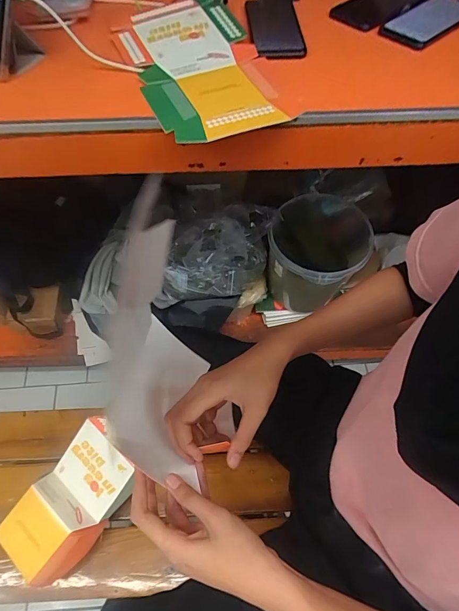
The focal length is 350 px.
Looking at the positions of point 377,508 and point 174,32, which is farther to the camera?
point 174,32

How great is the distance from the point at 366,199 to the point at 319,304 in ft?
1.16

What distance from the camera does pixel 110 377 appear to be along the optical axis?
3.517 ft

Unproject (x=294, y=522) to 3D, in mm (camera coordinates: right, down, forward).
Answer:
(99, 335, 498)

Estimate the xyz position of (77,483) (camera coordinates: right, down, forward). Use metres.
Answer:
(-0.225, 0.266, 0.469)

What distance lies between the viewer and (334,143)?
0.49 m

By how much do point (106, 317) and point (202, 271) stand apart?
0.35 meters

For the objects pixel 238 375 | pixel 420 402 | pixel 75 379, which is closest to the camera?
pixel 420 402

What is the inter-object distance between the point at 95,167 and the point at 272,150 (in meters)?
0.23

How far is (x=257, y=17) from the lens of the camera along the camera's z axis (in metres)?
0.61

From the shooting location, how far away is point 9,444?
55.2cm

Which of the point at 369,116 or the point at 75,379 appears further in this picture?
the point at 75,379

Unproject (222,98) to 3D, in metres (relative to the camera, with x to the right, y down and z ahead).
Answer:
(-0.012, -0.255, 0.485)

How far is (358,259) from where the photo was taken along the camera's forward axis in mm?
1142

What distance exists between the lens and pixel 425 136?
0.50 meters

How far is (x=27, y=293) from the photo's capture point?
100.0 centimetres

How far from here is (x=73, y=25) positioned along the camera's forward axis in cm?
59.1

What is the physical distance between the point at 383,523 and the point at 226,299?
73.1 cm

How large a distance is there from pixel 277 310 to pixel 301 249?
235 mm

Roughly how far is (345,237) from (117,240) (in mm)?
695

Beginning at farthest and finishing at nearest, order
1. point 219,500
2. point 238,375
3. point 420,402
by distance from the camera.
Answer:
point 219,500 > point 238,375 > point 420,402

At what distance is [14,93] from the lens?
1.746ft
